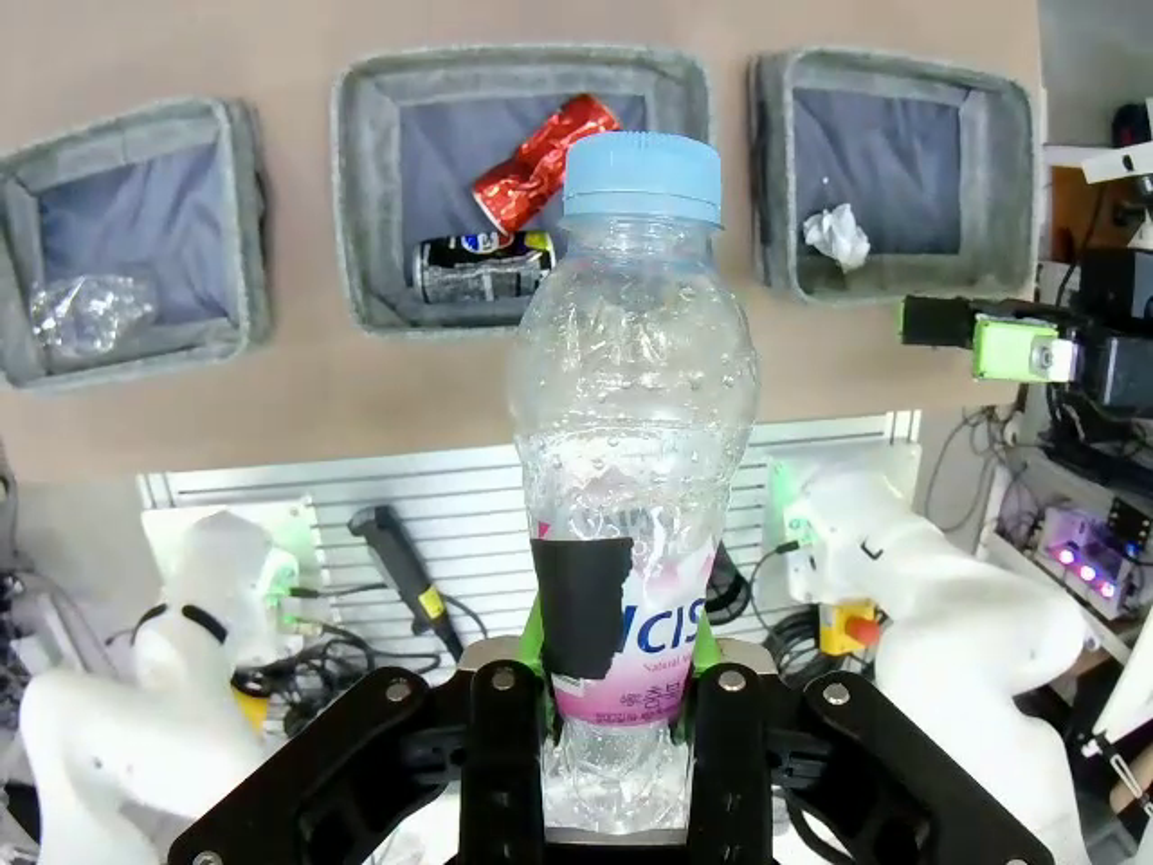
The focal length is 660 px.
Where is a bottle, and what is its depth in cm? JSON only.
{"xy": [635, 386], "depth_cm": 10.3}
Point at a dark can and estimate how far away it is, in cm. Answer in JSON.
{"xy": [490, 265], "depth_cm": 49.7}
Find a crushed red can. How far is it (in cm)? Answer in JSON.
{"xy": [517, 188], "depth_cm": 47.5}
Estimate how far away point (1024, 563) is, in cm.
164.7
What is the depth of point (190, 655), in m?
0.523
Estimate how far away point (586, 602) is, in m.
0.111
